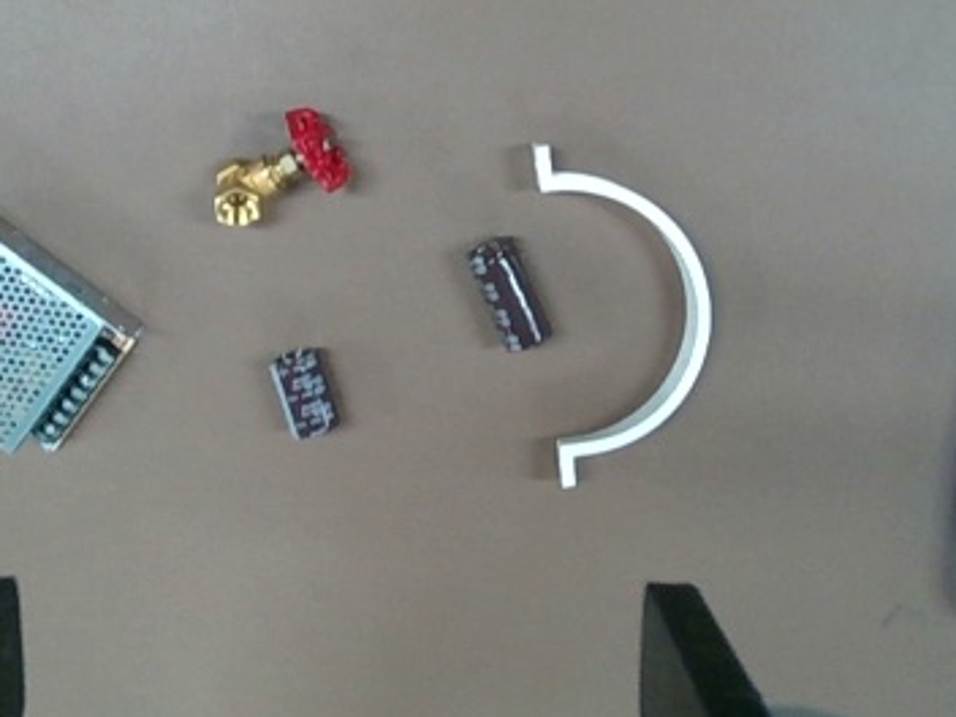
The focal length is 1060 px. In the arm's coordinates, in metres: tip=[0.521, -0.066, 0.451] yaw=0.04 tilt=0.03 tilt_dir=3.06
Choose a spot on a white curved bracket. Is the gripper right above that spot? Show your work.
White curved bracket: pixel (555, 183)
Spot straight below the gripper: (401, 281)
Gap right in the picture ≈ 0.087 m
Gap up in the picture ≈ 0.057 m
Picture right, in the arm's axes = (cos(yaw), sin(yaw)) = (cos(0.04), sin(0.04)) = (0.999, 0.040)
Picture up, in the arm's axes = (-sin(yaw), cos(yaw)) = (-0.040, 0.999)
Move = gap right × picture right + gap up × picture up = 0.087 × (0.999, 0.040) + 0.057 × (-0.040, 0.999) = (0.085, 0.060) m
New position = tip + move = (0.521, -0.066) + (0.085, 0.060) = (0.606, -0.006) m
Length of the move = √(0.085² + 0.060²) = 0.104 m
Lined up (within 0.02 m)? 0.104 ≥ 0.02, so no
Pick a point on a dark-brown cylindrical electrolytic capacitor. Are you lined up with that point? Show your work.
Dark-brown cylindrical electrolytic capacitor: pixel (517, 313)
Spot straight below the gripper: (401, 281)
Gap right in the picture ≈ 0.065 m
Gap up in the picture ≈ -0.017 m
Picture right, in the arm's axes = (cos(yaw), sin(yaw)) = (cos(0.04), sin(0.04)) = (0.999, 0.040)
Picture up, in the arm's axes = (-sin(yaw), cos(yaw)) = (-0.040, 0.999)
Move = gap right × picture right + gap up × picture up = 0.065 × (0.999, 0.040) + (-0.017) × (-0.040, 0.999) = (0.066, -0.014) m
New position = tip + move = (0.521, -0.066) + (0.066, -0.014) = (0.587, -0.080) m
Length of the move = √(0.066² + (-0.014)²) = 0.067 m
Lined up (within 0.02 m)? 0.067 ≥ 0.02, so no
